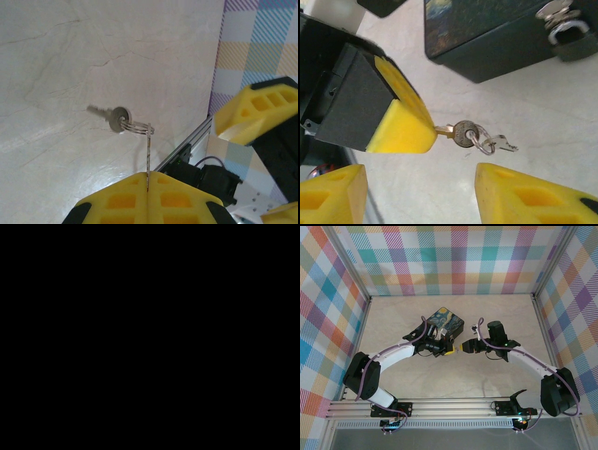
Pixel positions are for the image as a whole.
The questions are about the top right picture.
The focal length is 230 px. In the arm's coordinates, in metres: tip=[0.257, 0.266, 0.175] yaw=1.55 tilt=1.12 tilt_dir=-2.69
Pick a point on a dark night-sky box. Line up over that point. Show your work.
Dark night-sky box: pixel (495, 0)
Where the gripper would land: (547, 190)
Offset right in the picture ≈ 0.020 m (measured in the arm's xy plane; from this camera angle, the point appears left of the landing spot)
Offset up in the picture ≈ 0.144 m
Picture right, in the arm's axes = (cos(yaw), sin(yaw)) = (cos(1.55), sin(1.55)) = (0.021, 1.000)
Picture up, in the arm's axes = (-sin(yaw), cos(yaw)) = (-1.000, 0.021)
Move = offset right · picture right + offset up · picture up = 0.020 · (0.021, 1.000) + 0.144 · (-1.000, 0.021) = (-0.144, 0.023) m
Target = tip + move = (0.257, 0.266) + (-0.144, 0.023) = (0.113, 0.289) m
Length of the move = √((-0.144)² + 0.023²) = 0.146 m
Lined up already (within 0.02 m)? 0.146 ≥ 0.02, so no
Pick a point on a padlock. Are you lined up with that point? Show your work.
Padlock: pixel (568, 44)
Where the gripper would land: (547, 190)
Offset right in the picture ≈ 0.055 m
Offset up in the picture ≈ 0.108 m
Picture right, in the arm's axes = (cos(yaw), sin(yaw)) = (cos(1.55), sin(1.55)) = (0.021, 1.000)
Picture up, in the arm's axes = (-sin(yaw), cos(yaw)) = (-1.000, 0.021)
Move = offset right · picture right + offset up · picture up = 0.055 · (0.021, 1.000) + 0.108 · (-1.000, 0.021) = (-0.107, 0.057) m
Target = tip + move = (0.257, 0.266) + (-0.107, 0.057) = (0.150, 0.323) m
Length of the move = √((-0.107)² + 0.057²) = 0.121 m
Lined up (within 0.02 m)? 0.121 ≥ 0.02, so no
